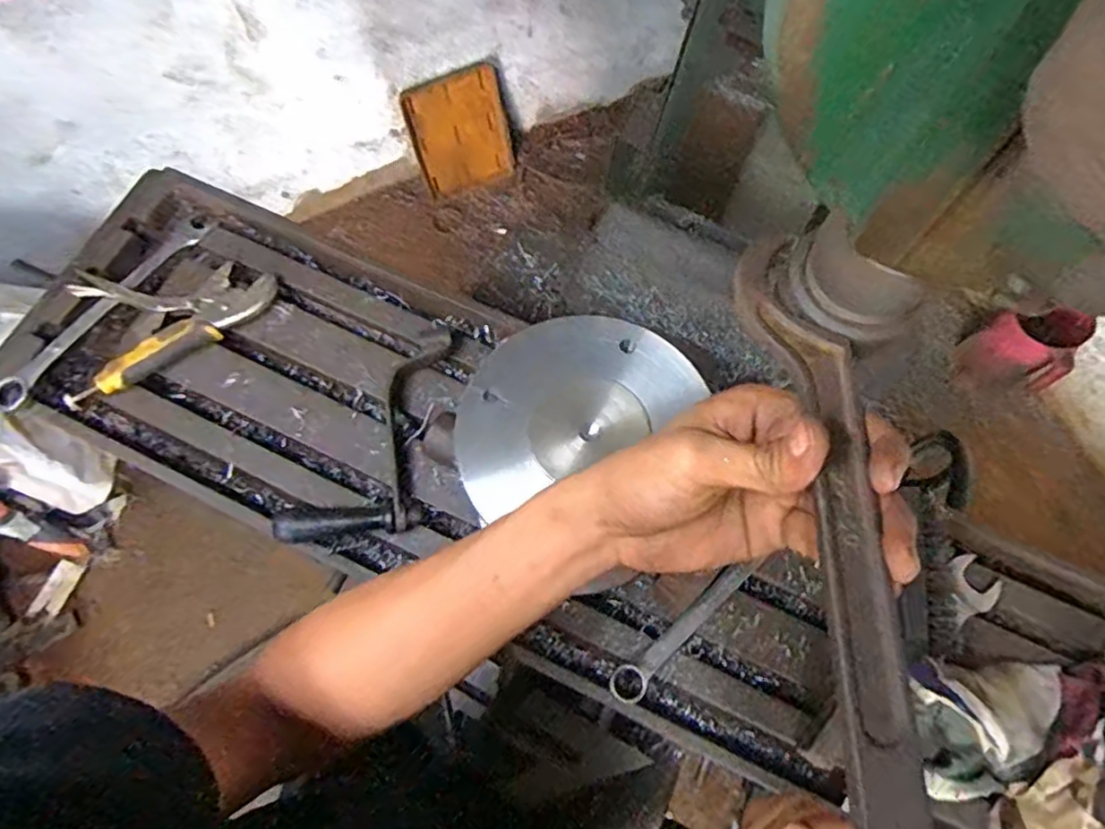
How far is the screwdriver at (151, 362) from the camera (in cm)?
58.5
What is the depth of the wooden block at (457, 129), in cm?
170.0
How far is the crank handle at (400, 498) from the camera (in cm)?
58.2
